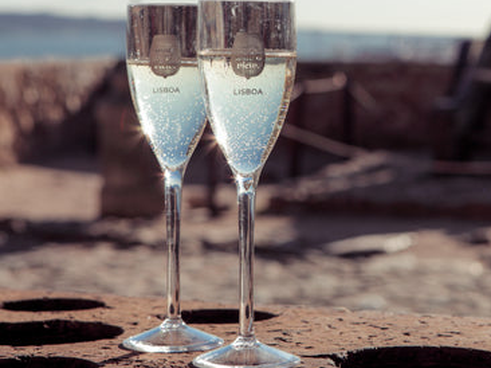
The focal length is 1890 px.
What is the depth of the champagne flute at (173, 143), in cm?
122.7
